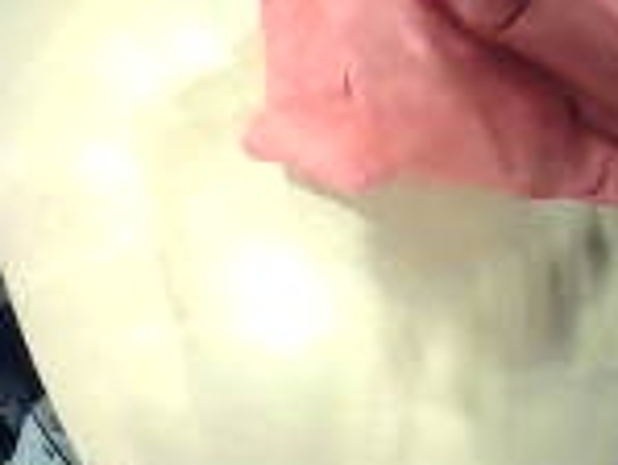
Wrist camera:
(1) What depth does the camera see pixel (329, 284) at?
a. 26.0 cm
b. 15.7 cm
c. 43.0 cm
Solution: b
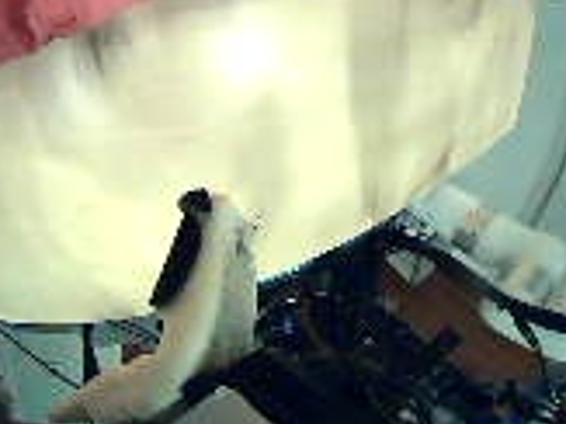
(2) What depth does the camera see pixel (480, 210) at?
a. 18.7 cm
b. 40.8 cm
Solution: b
